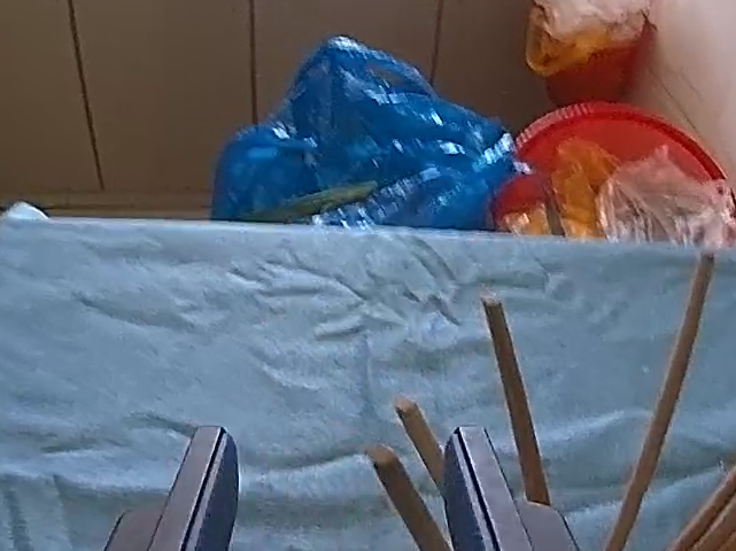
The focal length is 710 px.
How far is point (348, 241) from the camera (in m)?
0.509
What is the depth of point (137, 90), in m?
1.396
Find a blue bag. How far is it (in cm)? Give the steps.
Location: (363, 144)
Endpoints: (253, 126), (511, 140)
Size in pixels = √((511 - 253)² + (140 - 126)²) = 258 px
Physical size ≈ 28.6 cm
Depth = focal length × physical size / size in pixels = 710 × 28.6 / 258 = 78.7 cm
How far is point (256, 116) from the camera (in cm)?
145.0
